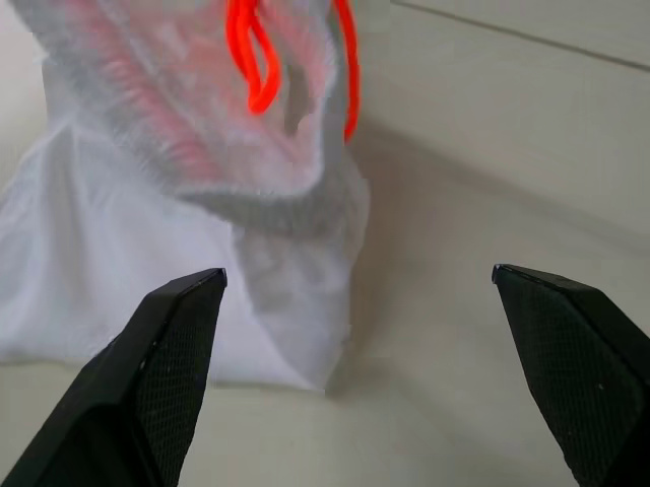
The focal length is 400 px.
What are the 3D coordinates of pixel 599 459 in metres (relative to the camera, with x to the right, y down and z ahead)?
(0.045, 0.035, 0.064)

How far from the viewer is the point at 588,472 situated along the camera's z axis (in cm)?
6.6

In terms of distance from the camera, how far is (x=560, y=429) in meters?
0.07

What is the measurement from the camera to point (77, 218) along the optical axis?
0.23m

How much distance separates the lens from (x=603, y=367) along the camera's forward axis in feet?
0.21

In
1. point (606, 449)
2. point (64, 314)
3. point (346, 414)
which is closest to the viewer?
point (606, 449)

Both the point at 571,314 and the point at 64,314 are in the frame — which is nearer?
the point at 571,314

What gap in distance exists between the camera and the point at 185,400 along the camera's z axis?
0.239 feet

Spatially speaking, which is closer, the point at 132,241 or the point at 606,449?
the point at 606,449

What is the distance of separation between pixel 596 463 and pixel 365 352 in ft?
0.32

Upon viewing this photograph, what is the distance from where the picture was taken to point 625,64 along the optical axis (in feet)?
0.65

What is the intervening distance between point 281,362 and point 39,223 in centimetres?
19.1

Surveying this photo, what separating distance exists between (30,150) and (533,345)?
0.33 m

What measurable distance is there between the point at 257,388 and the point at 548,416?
11.0 centimetres

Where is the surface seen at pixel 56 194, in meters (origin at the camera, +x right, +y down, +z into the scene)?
(-0.170, -0.031, 0.253)

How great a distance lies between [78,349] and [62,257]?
2.30 inches

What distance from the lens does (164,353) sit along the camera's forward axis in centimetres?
6.5

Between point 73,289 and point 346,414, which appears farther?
point 73,289

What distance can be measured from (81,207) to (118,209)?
0.03 metres

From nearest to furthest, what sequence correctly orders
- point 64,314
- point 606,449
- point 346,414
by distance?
1. point 606,449
2. point 346,414
3. point 64,314

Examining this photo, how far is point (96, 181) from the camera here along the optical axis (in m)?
0.24

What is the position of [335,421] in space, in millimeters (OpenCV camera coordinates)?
(5, 67, 150)

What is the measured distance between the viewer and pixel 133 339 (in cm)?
6.5
